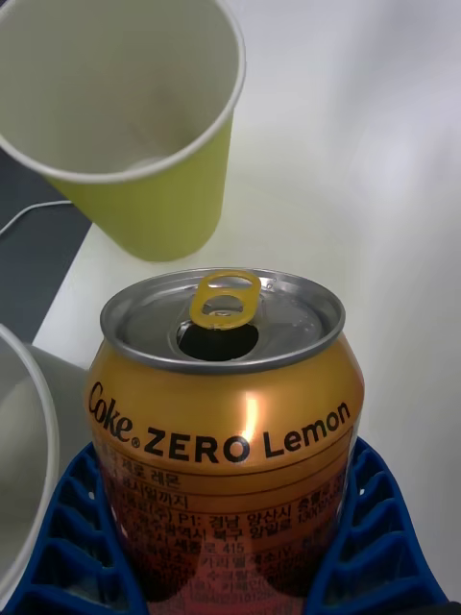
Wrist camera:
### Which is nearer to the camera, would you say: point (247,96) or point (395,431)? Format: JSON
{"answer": "point (395,431)"}

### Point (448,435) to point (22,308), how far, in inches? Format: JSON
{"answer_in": 50.0}

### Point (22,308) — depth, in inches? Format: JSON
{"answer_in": 49.8}

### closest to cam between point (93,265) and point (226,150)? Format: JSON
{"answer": "point (226,150)"}

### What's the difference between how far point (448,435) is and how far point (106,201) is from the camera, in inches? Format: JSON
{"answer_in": 5.7}

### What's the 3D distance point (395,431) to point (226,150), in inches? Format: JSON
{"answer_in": 14.3}

